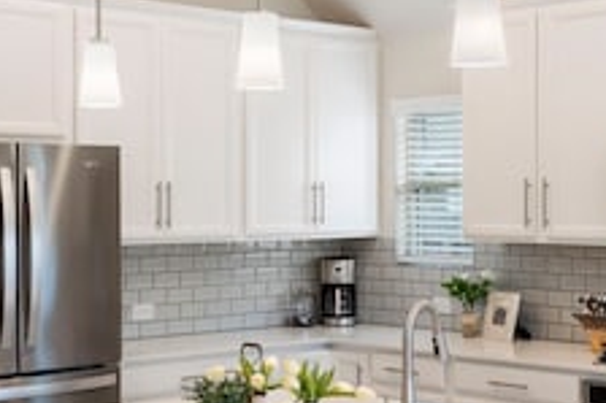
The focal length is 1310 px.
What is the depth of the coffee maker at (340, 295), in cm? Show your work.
Edge pixels: (337, 255), (337, 326)
Real span ≈ 37.4 cm
Span in the image = 326 − 255 = 71 px
Distance from the camera = focal length × real span / span in the image = 1310 × 37.4 / 71 = 690.1 cm
